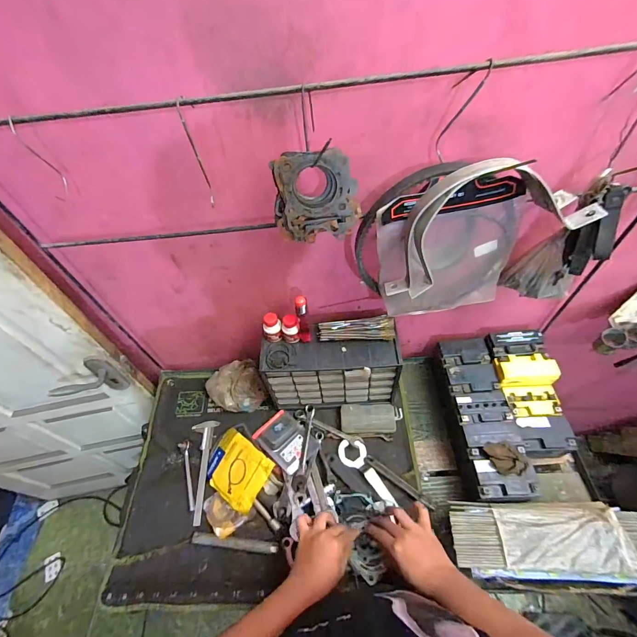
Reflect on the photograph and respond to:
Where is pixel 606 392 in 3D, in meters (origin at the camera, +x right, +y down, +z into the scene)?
(1.023, 0.264, 1.278)

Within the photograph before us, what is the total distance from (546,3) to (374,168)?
0.806 feet

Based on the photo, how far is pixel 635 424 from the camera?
1.238 meters

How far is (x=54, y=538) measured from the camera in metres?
1.332

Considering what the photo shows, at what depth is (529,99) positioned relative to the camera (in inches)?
18.87

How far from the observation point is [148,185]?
551 mm

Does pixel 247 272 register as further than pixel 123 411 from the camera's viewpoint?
No

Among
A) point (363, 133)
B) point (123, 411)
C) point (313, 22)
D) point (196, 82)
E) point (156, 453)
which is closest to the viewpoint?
point (313, 22)

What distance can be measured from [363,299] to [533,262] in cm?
32.5

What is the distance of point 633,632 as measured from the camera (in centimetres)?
110.2

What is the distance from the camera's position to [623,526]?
617mm

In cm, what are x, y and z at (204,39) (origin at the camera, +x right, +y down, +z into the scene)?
(-13.4, -32.7, 39.9)

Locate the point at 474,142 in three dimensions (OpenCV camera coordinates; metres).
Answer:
(0.222, -0.253, 0.508)

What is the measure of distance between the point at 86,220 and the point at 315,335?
0.477 metres

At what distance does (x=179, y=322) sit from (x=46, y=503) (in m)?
1.271

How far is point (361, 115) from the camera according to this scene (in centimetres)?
46.8

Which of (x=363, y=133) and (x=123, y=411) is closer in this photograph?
(x=363, y=133)

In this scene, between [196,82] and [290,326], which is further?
[290,326]

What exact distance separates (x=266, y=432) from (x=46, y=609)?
1275mm

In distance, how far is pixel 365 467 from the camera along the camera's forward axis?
78.0 centimetres

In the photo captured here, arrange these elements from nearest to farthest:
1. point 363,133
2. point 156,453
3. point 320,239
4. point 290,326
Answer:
point 363,133 → point 320,239 → point 290,326 → point 156,453

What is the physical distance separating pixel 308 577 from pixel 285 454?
0.256 metres

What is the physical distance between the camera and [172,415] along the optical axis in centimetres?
89.8
